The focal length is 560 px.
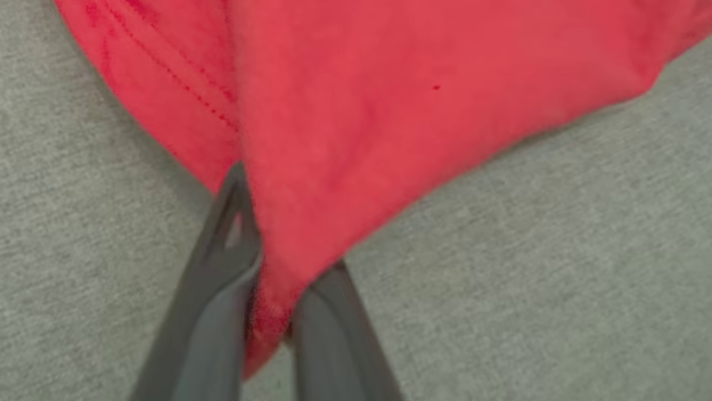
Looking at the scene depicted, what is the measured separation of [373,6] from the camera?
152mm

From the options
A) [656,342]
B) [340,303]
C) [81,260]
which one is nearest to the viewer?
[340,303]

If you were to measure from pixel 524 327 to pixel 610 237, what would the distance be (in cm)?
4.1

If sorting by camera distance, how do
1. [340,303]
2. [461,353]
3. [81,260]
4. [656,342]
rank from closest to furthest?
1. [340,303]
2. [81,260]
3. [461,353]
4. [656,342]

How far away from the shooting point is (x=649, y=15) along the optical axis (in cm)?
19.8

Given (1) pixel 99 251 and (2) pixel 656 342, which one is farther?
(2) pixel 656 342

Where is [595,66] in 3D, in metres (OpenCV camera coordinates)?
(0.071, -0.041, 0.181)

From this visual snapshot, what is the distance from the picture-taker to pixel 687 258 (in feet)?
0.62

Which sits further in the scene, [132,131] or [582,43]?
[582,43]

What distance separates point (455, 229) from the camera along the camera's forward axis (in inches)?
6.16

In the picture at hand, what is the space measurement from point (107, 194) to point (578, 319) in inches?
5.09

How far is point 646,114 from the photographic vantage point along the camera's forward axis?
0.634ft

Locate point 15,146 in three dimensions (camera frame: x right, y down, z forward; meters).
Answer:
(-0.080, -0.012, 0.118)

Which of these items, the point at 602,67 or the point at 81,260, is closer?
the point at 81,260

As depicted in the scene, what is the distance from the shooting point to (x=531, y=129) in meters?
0.17

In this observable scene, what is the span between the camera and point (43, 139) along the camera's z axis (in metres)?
0.12

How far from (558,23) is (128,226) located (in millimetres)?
143

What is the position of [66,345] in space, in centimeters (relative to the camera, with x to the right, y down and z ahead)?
(-6.2, 3.2, 11.4)

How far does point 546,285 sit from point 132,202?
0.368ft

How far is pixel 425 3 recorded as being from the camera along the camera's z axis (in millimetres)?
163

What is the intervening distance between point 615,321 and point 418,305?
61 mm

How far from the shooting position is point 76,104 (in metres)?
0.13
